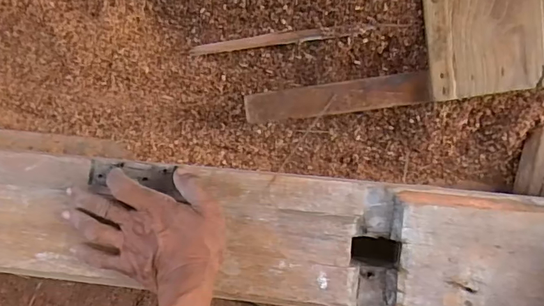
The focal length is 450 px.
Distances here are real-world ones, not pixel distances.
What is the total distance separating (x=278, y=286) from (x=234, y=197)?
4.09 inches

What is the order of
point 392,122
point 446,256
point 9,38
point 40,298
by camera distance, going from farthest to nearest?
point 40,298, point 9,38, point 392,122, point 446,256

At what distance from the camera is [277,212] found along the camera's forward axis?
47.7 cm

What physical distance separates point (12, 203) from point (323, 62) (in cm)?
38.1

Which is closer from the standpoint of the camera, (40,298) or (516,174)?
(516,174)

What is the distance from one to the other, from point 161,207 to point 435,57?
308mm

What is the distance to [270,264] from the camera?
471mm

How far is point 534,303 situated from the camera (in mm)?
445

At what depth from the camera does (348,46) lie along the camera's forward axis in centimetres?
47.3

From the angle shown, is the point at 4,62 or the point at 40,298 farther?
the point at 40,298

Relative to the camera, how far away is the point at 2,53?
590 mm

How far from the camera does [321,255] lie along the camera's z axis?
46.5 centimetres

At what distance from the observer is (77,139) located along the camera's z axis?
0.586 meters

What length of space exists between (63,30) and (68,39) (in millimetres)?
11

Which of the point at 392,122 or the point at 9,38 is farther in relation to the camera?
the point at 9,38

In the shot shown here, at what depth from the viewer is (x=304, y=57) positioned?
496 mm

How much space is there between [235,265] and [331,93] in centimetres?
20.7

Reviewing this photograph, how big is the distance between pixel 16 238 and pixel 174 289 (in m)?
0.219

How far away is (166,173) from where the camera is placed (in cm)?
49.8

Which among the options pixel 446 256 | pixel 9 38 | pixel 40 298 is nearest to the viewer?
pixel 446 256

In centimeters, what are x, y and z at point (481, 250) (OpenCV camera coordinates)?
(20.7, 9.7, 45.0)

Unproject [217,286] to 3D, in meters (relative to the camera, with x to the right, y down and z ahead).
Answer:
(-0.057, 0.140, 0.476)

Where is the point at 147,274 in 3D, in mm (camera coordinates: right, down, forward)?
(-125, 122, 456)
